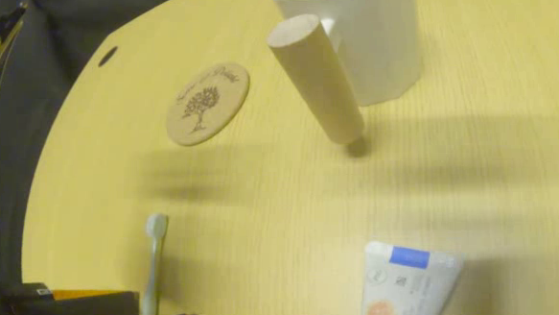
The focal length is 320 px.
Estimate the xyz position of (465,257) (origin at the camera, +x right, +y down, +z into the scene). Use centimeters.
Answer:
(9.1, 5.7, 12.7)

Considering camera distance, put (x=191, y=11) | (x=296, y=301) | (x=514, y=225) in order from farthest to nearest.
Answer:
(x=191, y=11)
(x=296, y=301)
(x=514, y=225)

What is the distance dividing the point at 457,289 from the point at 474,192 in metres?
0.06

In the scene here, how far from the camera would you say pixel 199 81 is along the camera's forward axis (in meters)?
0.29

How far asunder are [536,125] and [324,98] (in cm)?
13.0

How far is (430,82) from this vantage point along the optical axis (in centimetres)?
18.5

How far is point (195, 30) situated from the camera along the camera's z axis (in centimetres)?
38.5

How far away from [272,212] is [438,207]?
0.330 ft

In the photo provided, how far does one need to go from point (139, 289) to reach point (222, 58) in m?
0.25

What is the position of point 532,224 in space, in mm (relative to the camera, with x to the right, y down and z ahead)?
(127, 37, 116)

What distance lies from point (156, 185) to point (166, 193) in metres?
0.02

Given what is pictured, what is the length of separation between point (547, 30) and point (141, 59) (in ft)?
1.67

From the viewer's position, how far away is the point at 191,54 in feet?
1.14

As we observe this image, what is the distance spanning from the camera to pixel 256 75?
26.4 cm

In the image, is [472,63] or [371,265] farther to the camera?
[472,63]

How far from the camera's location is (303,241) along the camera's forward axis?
6.89 inches

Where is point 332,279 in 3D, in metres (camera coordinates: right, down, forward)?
(0.026, 0.076, 0.157)

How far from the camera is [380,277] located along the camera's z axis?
0.438 ft

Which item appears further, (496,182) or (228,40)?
(228,40)

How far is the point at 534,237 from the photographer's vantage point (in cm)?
11.2

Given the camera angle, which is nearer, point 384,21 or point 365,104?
point 384,21

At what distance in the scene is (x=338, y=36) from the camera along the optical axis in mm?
138

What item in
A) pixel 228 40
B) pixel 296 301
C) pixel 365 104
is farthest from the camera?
pixel 228 40
